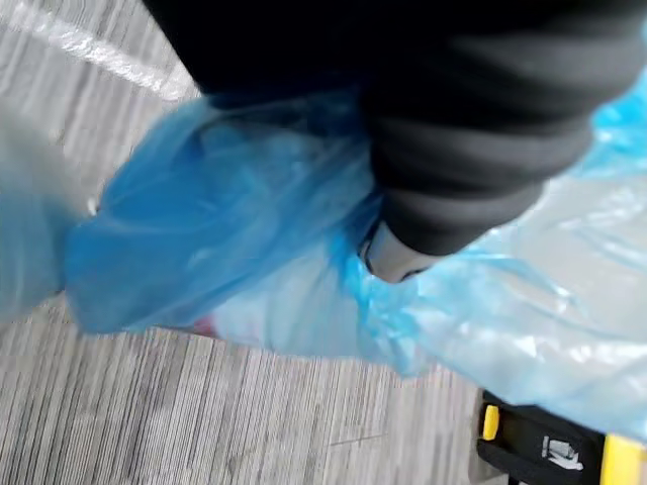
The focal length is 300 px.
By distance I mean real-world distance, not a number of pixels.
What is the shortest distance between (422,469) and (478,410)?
0.362m

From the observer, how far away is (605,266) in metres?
0.126

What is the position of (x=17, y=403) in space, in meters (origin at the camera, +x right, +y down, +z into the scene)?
(-0.441, 0.213, 0.416)

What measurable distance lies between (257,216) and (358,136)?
34 millimetres

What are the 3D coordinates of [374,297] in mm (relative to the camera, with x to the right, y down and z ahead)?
(15, 16, 108)

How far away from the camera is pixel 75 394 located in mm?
457

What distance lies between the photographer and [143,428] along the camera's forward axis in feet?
1.676

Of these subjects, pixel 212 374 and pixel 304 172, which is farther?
pixel 212 374

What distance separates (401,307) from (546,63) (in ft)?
0.293

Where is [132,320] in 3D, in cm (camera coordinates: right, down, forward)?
(-7.2, 2.5, 10.9)

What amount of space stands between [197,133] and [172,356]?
22.45 inches

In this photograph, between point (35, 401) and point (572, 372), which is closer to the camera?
point (572, 372)

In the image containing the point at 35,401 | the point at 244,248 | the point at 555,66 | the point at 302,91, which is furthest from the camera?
the point at 35,401

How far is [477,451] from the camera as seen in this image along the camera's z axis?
45.07 inches

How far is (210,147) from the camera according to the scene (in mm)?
79

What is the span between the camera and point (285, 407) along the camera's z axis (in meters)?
0.682

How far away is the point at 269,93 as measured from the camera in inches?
2.72

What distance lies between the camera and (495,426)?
112.0 cm

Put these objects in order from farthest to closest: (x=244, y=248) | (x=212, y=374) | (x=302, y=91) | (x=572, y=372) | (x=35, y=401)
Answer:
(x=212, y=374), (x=35, y=401), (x=572, y=372), (x=244, y=248), (x=302, y=91)

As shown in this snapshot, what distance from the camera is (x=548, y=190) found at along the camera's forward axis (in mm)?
126

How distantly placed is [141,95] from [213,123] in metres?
0.576

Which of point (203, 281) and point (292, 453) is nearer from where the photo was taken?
point (203, 281)
